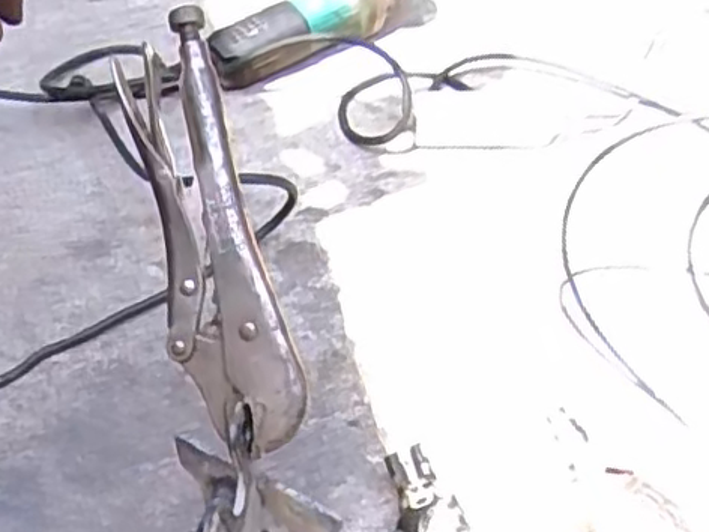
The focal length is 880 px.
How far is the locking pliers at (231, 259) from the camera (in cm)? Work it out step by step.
Opposite edges: (145, 48), (261, 456)
Real span across the line of sight ≈ 20.6 cm
Apparent span = √((261 − 145)² + (456 − 48)²) = 424 px
Distance from the camera = focal length × real span / apparent span = 880 × 20.6 / 424 = 42.8 cm
